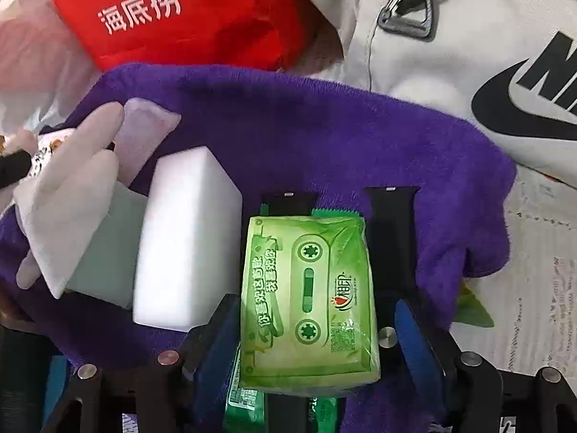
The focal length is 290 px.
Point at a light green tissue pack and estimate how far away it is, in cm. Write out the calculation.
Pixel: (309, 301)
Edge pixels: (242, 306), (374, 305)
Size in the image = sqrt((374 - 242)**2 + (306 - 305)**2) = 132 px
Actual size ~ 5.2 cm
Distance from the camera = focal length * actual size / size in the image = 290 * 5.2 / 132 = 11.4 cm
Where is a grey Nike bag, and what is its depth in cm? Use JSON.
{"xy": [528, 44], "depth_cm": 10.1}
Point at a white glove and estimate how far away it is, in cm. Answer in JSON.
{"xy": [70, 206], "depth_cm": 9.4}
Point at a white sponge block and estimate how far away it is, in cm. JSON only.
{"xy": [185, 239], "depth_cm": 10.6}
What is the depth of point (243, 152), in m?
0.183
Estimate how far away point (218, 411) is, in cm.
12.0
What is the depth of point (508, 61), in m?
0.112
